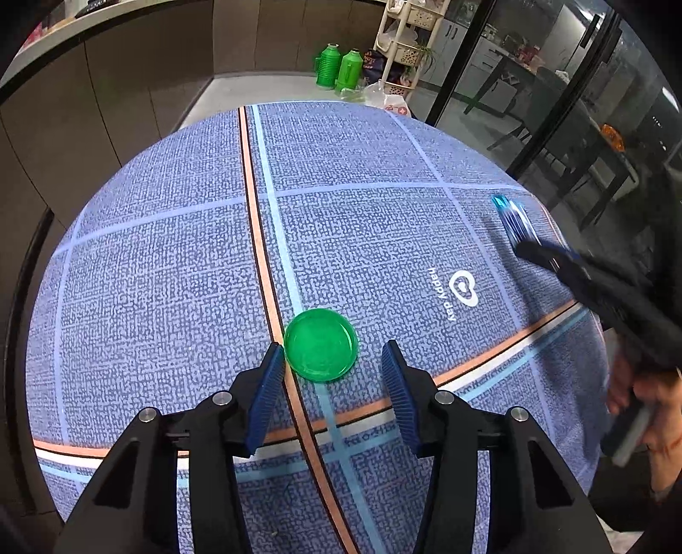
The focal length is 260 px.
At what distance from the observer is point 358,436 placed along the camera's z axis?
117 millimetres

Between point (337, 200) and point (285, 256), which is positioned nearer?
point (285, 256)

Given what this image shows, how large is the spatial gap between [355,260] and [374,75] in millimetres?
1698

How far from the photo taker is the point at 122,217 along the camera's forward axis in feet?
0.46

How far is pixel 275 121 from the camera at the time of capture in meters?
0.22

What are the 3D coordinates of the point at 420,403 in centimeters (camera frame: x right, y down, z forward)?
(2.8, 3.9, 7.6)

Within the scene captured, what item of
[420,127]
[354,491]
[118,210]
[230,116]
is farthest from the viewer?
[420,127]

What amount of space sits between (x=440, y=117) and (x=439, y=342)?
5.094ft

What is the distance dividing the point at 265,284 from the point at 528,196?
1.077 feet

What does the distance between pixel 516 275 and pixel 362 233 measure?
143 millimetres

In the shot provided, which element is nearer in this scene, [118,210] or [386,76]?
[118,210]

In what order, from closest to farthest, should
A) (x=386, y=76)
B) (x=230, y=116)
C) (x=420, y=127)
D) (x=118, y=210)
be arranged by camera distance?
(x=118, y=210), (x=230, y=116), (x=420, y=127), (x=386, y=76)

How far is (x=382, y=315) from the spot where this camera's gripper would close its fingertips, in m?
0.04

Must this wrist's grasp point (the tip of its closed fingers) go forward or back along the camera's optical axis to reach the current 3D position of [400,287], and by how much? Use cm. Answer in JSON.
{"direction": "forward", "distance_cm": 2.8}

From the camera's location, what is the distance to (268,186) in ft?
0.57

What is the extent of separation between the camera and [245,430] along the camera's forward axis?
0.209 ft

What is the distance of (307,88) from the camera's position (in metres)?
1.40

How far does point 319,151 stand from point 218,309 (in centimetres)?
15.7

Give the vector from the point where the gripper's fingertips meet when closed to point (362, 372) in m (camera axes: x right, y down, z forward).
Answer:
(0.014, 0.011, 0.001)

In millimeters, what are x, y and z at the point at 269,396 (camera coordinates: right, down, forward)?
(-25, 42, 91)

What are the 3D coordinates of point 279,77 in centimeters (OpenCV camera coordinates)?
(-41.7, -155.5, 144.9)

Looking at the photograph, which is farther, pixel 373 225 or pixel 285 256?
pixel 373 225

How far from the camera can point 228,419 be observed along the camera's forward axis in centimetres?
6.7

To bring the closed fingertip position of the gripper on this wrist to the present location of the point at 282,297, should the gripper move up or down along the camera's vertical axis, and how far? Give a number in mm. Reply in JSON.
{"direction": "up", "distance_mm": 28}

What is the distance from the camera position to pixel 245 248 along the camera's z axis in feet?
0.49

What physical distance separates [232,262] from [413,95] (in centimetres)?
179.1

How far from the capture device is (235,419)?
68 millimetres
